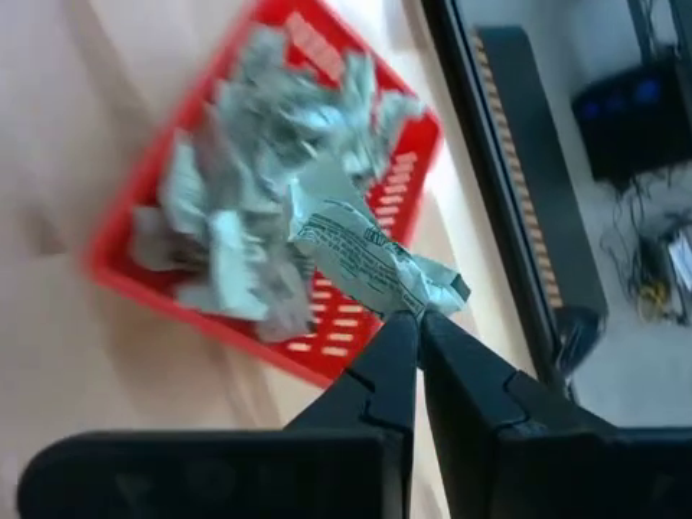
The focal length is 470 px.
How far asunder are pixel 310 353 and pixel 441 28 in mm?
261

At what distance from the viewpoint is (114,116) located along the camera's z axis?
0.676 ft

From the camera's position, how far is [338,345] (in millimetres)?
212

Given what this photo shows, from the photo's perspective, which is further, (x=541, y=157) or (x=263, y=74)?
(x=541, y=157)

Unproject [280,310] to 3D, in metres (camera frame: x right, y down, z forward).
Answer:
(-0.029, 0.023, 0.216)

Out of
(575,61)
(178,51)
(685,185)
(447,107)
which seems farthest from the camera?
(685,185)

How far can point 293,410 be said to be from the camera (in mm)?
237

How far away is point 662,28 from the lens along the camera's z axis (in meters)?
2.45

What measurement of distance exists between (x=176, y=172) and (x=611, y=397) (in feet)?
8.16

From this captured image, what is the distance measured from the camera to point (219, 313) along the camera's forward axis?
0.560ft

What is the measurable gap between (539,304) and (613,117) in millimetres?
2301

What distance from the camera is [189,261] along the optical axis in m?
0.20

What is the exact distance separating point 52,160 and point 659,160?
2.57 m

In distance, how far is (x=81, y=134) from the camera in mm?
198

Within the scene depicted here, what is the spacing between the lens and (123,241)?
7.41 inches

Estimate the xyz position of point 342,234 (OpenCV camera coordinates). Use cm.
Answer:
(-0.1, -0.7, 12.5)

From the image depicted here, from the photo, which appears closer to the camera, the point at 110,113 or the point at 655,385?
the point at 110,113

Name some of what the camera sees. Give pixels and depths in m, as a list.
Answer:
- black frame rail [524,216]: 0.354 m
- sachet [421,293]: 0.114 m
